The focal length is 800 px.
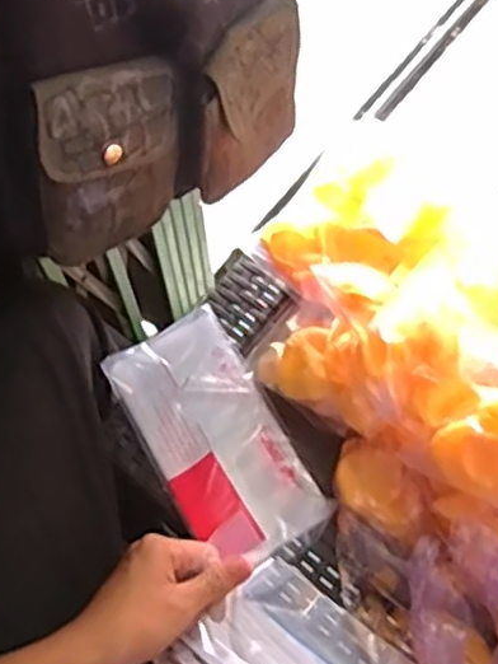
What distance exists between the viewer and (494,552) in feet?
1.922

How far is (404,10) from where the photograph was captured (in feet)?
4.739

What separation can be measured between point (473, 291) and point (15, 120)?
0.349 meters

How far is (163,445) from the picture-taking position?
0.678 meters

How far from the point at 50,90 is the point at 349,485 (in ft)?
1.228

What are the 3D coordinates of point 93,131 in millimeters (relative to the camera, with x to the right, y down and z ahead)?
(-105, -135, 521)

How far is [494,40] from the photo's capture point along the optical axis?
4.603 ft

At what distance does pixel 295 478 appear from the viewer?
2.170 ft

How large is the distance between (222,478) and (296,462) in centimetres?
6.1

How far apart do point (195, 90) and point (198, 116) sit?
0.067 feet

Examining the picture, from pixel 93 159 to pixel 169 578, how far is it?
0.284 meters

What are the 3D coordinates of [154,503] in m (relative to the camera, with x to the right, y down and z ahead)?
(-0.080, 0.140, 0.679)

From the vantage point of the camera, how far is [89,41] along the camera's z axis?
0.491 metres

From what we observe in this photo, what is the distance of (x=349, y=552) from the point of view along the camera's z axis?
2.102 feet

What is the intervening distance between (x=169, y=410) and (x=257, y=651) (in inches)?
8.49

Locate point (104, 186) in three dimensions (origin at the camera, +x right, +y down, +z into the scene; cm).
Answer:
(-10.4, -10.6, 56.1)

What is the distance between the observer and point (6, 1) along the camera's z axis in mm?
446

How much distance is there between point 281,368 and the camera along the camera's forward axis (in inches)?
26.07
